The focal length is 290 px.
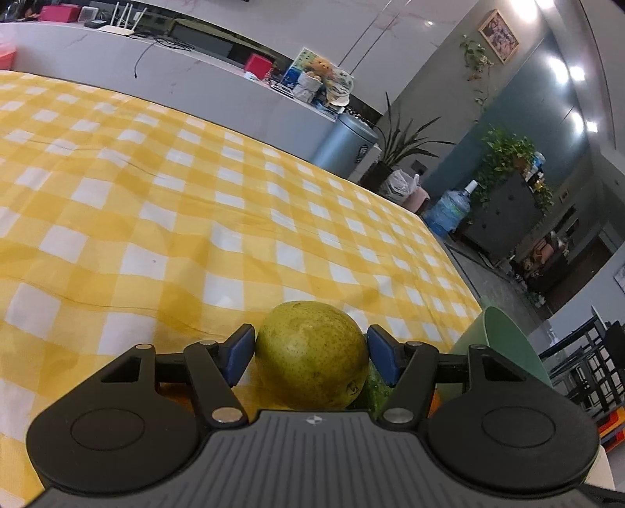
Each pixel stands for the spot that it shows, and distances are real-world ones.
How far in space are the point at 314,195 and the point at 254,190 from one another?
0.351 feet

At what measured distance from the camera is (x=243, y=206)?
281mm

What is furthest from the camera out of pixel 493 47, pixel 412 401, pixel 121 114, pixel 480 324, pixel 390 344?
pixel 493 47

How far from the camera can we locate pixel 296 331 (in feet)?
0.430

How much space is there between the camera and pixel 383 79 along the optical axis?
1.636 m

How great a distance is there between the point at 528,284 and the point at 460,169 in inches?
123.18

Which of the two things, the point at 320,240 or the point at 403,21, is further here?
the point at 403,21

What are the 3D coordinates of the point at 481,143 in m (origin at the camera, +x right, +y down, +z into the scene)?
(1.472, -1.033, 2.122)

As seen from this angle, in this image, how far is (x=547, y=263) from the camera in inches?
149.68

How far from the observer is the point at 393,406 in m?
0.064

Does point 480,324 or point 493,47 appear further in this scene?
point 493,47

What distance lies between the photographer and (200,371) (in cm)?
7.9

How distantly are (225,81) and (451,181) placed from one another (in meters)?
2.065

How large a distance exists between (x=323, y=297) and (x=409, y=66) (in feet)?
6.546

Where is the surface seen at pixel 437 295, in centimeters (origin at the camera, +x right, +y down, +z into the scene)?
(18.5, 5.2, 40.9)

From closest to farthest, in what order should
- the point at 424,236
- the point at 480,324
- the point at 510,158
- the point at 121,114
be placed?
the point at 480,324 < the point at 121,114 < the point at 424,236 < the point at 510,158

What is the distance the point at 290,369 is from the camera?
126 millimetres

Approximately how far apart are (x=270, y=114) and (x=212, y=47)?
0.575 meters

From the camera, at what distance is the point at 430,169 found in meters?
2.263

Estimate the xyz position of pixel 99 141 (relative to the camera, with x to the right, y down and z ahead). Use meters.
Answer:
(-0.216, -0.120, 0.216)

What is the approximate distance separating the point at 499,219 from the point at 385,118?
5.401 feet

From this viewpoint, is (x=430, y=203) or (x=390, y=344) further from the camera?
(x=430, y=203)

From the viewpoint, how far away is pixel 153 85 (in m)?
1.107
